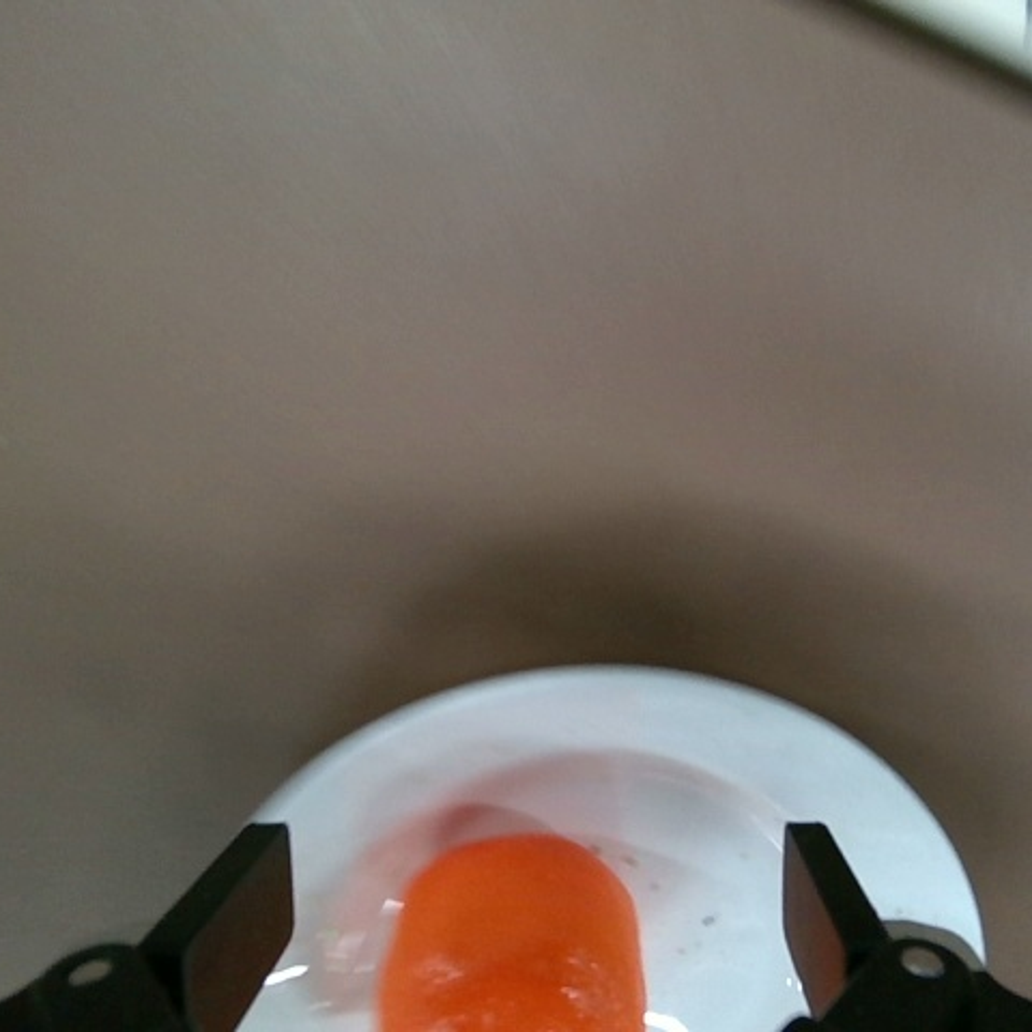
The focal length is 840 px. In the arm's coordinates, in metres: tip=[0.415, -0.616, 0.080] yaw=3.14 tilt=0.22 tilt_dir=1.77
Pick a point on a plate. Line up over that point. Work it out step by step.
Plate: pixel (843, 775)
Where the gripper would land: (542, 687)
Error right in the picture: about 0.082 m
Error up in the picture: about -0.029 m
Picture right, in the arm's axes = (cos(yaw), sin(yaw)) = (cos(3.14), sin(3.14)) = (-1.000, 0.002)
Picture up, in the arm's axes = (-sin(yaw), cos(yaw)) = (-0.002, -1.000)
Move = error right * picture right + error up * picture up = 0.082 * (-1.000, 0.002) + (-0.029) * (-0.002, -1.000) = (-0.082, 0.029) m
Target = tip + move = (0.415, -0.616) + (-0.082, 0.029) = (0.333, -0.587) m
Length of the move = sqrt((-0.082)^2 + 0.029^2) = 0.087 m
Lined up before the move (within 0.02 m)? 0.087 >= 0.02, so no
